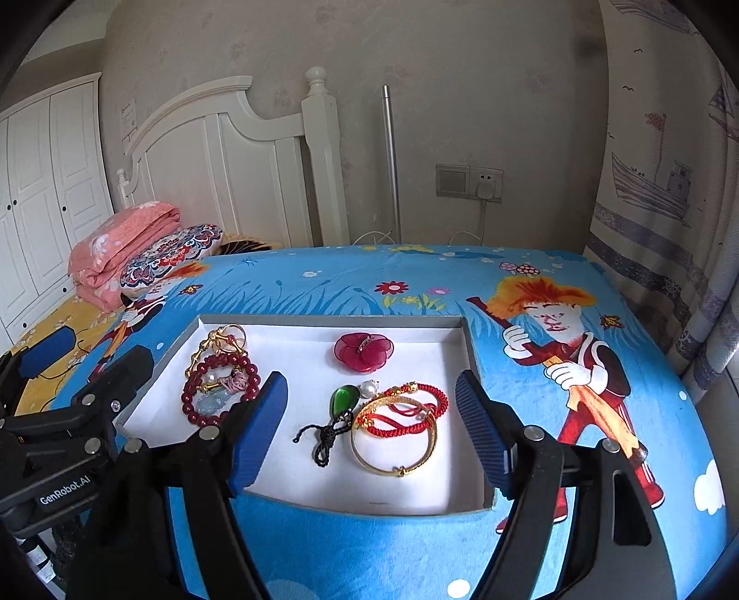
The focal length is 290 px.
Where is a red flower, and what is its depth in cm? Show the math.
Location: (363, 351)
Edge pixels: (333, 350), (391, 355)
Span in the image = √((391 - 333)² + (355 - 350)²) = 58 px
Actual span ≈ 4.9 cm
Distance from the camera = focal length · actual span / span in the image = 290 · 4.9 / 58 = 24.5 cm
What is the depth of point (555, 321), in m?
0.27
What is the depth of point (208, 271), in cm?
43.9
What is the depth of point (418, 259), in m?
0.41
